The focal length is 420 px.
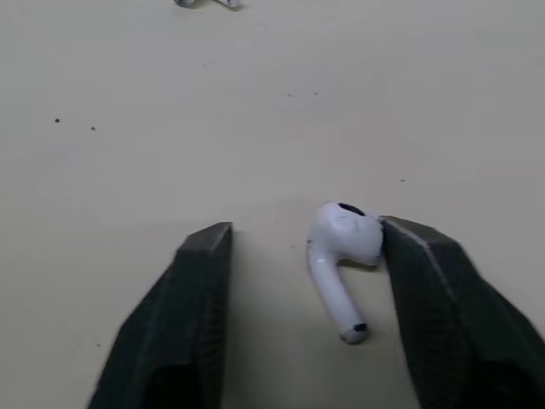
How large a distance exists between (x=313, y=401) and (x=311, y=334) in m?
0.014

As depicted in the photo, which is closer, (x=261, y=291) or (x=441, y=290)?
(x=441, y=290)

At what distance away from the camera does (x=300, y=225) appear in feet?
0.351

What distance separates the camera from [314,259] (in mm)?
98

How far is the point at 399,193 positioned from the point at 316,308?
38mm

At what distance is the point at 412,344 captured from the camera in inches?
3.33

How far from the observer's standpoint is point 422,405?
8.0cm

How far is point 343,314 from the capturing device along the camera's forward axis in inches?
3.58

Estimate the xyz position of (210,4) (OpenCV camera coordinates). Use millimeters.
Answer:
(-24, -79, 161)

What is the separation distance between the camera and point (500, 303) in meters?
0.068

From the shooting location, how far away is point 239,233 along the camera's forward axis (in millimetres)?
106

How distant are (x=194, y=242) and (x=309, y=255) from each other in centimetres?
2.8

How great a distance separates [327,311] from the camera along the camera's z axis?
9.4cm

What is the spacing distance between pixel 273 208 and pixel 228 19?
0.290ft

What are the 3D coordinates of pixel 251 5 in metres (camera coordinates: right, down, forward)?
(-0.008, -0.079, 0.161)

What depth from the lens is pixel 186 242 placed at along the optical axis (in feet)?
0.304

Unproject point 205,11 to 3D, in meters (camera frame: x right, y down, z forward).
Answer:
(-0.026, -0.076, 0.160)
